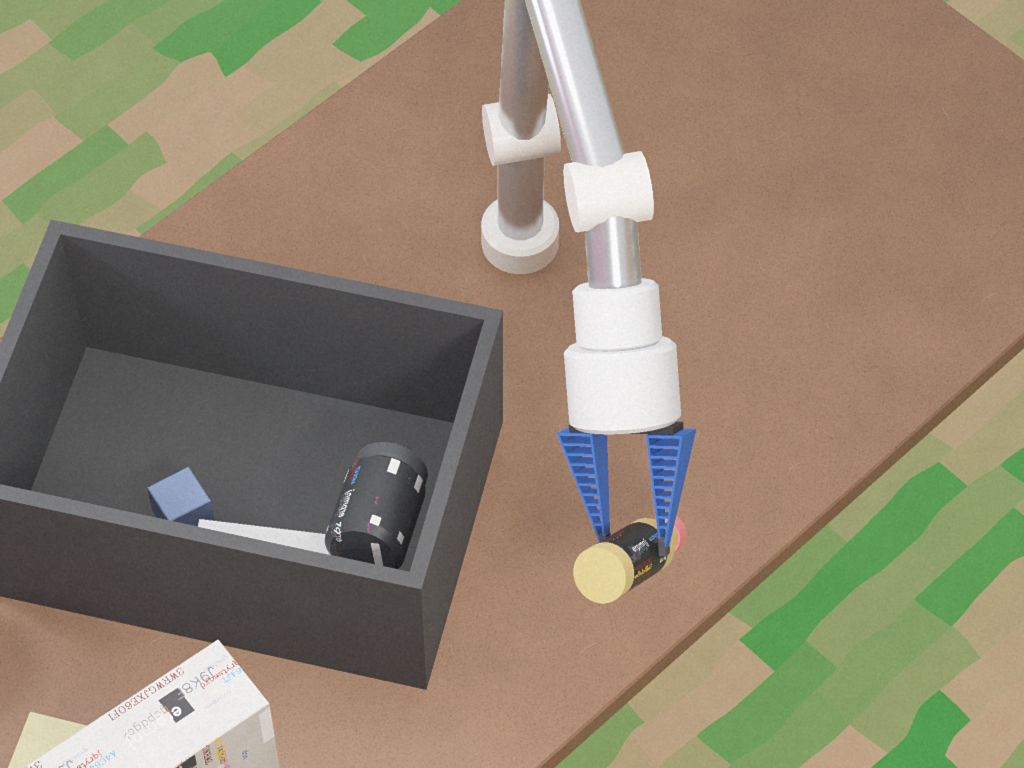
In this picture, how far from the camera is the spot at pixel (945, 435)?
Its depth is about 3.3 m.
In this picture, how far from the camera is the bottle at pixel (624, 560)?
Its depth is about 2.0 m.
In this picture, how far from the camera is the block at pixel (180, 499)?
Its depth is about 2.2 m.
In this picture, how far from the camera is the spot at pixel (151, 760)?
Its depth is about 1.9 m.
